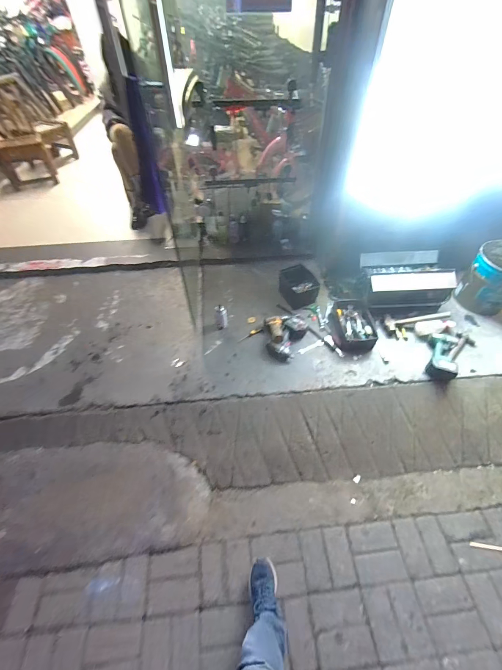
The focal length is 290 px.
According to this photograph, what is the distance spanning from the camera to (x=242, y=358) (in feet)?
5.066

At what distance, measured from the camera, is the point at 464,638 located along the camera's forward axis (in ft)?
3.372

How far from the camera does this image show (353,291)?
1.805 m

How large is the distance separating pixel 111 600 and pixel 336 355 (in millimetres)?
1393

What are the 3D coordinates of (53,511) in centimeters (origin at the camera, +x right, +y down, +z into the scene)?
(-80.5, 72.2, 119.0)

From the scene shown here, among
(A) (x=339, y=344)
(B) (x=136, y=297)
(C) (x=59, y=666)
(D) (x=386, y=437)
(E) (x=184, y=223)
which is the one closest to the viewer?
(C) (x=59, y=666)

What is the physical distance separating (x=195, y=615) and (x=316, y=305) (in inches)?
58.87

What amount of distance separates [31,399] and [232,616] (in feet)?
4.183

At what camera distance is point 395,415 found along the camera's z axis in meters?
1.432

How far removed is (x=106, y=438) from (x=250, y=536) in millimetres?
757

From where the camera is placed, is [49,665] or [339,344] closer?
[49,665]

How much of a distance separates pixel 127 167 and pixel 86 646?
263.7cm

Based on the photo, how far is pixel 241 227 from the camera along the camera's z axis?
2110 mm

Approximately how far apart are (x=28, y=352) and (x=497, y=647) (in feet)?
7.841

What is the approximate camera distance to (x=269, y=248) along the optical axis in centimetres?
205.6

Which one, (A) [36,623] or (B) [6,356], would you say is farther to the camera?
(B) [6,356]

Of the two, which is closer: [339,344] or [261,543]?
[261,543]

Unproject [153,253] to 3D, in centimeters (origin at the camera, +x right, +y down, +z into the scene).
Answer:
(-68.3, -57.6, 204.6)

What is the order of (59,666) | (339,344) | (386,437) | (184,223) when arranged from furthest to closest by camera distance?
1. (184,223)
2. (339,344)
3. (386,437)
4. (59,666)

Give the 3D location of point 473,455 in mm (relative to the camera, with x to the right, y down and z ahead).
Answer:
(1064, 576, 1393)

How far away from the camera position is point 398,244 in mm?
1844

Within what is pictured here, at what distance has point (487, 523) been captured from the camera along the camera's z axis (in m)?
1.253

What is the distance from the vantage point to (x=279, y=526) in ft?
4.049
